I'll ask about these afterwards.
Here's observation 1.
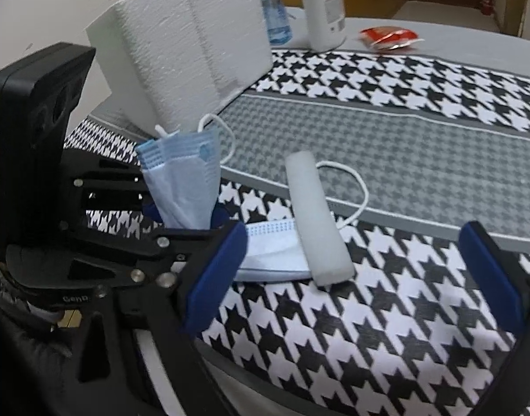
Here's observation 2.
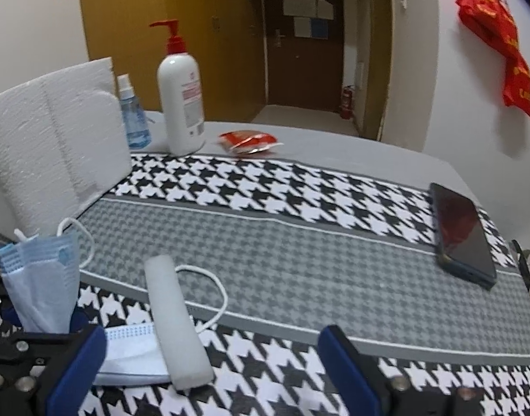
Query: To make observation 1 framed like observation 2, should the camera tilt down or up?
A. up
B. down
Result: A
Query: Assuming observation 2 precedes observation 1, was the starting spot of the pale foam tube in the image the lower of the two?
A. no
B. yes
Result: B
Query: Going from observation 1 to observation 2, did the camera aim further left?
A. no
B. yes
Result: A
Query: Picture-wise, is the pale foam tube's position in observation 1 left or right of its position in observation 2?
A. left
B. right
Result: B
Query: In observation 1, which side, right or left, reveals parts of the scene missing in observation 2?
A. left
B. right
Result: A
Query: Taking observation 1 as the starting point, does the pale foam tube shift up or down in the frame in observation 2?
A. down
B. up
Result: A
